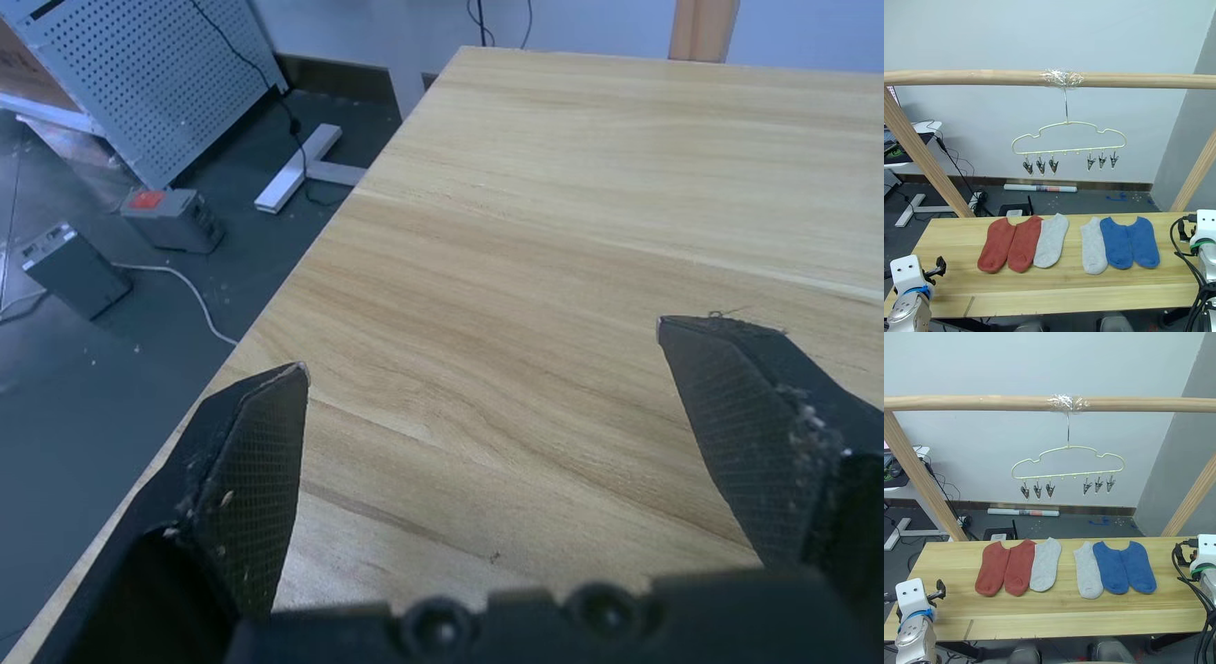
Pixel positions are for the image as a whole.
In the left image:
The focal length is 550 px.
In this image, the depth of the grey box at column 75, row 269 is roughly 1.086 m.
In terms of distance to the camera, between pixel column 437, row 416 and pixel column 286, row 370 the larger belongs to pixel column 437, row 416.
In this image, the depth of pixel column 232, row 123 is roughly 1.417 m.
